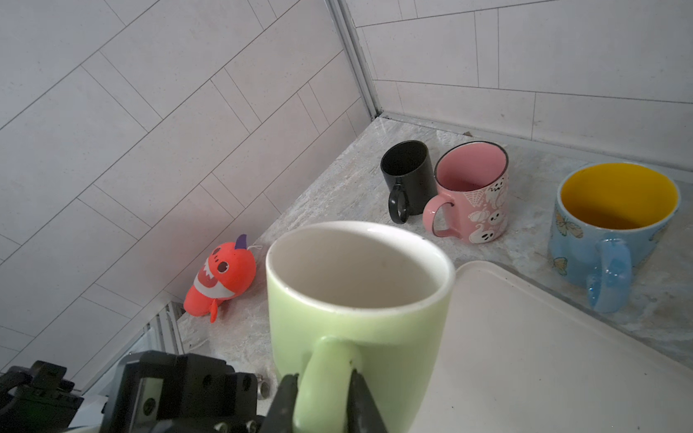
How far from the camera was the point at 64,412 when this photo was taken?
158 millimetres

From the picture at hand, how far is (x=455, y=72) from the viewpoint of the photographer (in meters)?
0.571

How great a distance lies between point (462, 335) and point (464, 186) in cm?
20.1

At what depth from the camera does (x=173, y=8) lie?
0.494 m

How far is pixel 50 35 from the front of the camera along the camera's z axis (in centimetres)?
41.1

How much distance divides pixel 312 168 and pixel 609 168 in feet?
1.961

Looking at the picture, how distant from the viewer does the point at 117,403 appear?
0.312 ft

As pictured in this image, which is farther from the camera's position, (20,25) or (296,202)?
(296,202)

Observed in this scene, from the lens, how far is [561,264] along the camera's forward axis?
0.351 m

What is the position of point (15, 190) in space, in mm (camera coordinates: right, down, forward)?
(-574, -46, 434)

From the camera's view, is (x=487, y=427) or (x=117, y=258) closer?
(x=487, y=427)

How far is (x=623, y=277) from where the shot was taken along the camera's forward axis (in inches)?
10.48

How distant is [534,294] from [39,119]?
79.0cm

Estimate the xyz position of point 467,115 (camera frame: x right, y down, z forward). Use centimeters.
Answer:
(24.9, -19.5, 61.8)

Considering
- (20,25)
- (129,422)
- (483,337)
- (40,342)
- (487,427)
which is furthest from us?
(40,342)

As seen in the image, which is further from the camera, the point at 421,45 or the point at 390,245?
the point at 421,45

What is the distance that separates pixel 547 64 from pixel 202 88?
602 millimetres

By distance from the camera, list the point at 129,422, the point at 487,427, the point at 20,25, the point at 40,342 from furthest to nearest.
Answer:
the point at 40,342 > the point at 20,25 > the point at 487,427 > the point at 129,422

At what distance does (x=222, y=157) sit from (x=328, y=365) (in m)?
0.640

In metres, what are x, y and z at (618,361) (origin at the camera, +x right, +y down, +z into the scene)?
(0.278, 0.139, 0.304)

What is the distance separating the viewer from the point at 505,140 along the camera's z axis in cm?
55.6

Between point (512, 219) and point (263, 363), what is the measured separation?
0.459m

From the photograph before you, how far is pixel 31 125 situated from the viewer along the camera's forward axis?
1.392 feet
